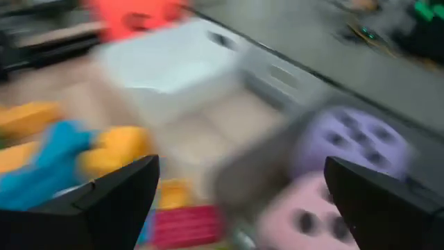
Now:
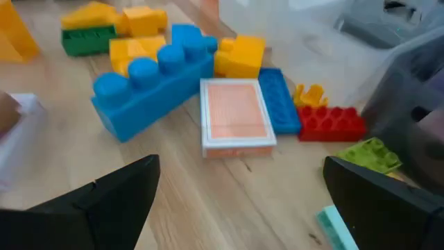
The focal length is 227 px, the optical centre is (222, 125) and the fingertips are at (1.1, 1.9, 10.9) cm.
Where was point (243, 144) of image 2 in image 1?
out of view
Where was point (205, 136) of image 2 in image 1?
out of view
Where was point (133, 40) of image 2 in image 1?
[6, 151]
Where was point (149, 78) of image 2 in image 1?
out of view
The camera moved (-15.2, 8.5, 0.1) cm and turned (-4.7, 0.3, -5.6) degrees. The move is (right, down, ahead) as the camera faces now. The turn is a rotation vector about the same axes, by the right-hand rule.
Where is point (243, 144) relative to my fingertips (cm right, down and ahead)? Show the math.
In image 1: out of view, so can't triangulate
Depth by eye: about 20.0 cm
Right of the camera = (x - centre x) * depth / focal length = (243 - 222) * 20.0 / 227 = 1.9 cm
Down from the camera = (y - centre y) * depth / focal length = (144 - 125) * 20.0 / 227 = 1.7 cm
Offset = (right, down, depth) - fingertips = (1.9, 1.7, 20.0) - (1.1, 1.9, 10.9) = (0.8, -0.2, 9.1) cm
Between the fingers? no
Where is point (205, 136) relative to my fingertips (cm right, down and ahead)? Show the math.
In image 1: out of view, so can't triangulate
Depth by eye: about 20.1 cm
Right of the camera = (x - centre x) * depth / focal length = (205 - 222) * 20.1 / 227 = -1.5 cm
Down from the camera = (y - centre y) * depth / focal length = (136 - 125) * 20.1 / 227 = 1.0 cm
Offset = (right, down, depth) - fingertips = (-1.5, 1.0, 20.1) - (1.1, 1.9, 10.9) = (-2.6, -0.9, 9.2) cm
Between the fingers? no
